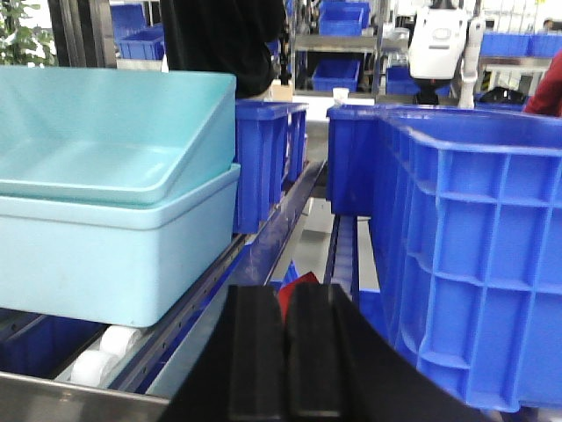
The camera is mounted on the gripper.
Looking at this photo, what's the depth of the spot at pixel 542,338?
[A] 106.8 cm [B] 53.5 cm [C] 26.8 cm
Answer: C
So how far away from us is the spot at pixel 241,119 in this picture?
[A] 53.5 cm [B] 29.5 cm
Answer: A
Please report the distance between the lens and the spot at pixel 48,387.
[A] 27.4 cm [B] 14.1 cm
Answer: A
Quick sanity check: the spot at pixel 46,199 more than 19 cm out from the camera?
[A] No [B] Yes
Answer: B
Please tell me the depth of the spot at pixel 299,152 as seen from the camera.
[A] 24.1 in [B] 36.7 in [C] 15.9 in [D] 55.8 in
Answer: B
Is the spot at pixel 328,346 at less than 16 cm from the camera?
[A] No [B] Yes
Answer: B
